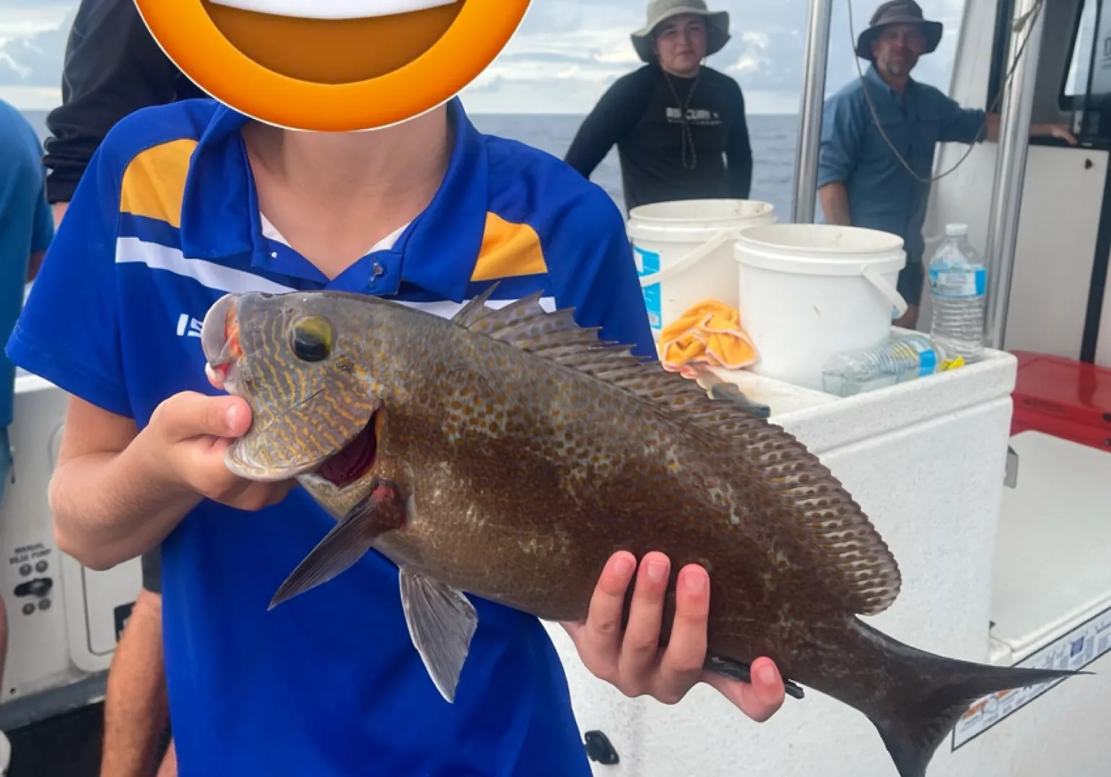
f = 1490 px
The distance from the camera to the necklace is 3.8m.
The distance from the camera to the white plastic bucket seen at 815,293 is 2.4m.
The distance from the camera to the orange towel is 2.5m.
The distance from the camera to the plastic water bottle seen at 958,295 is 2.7m.
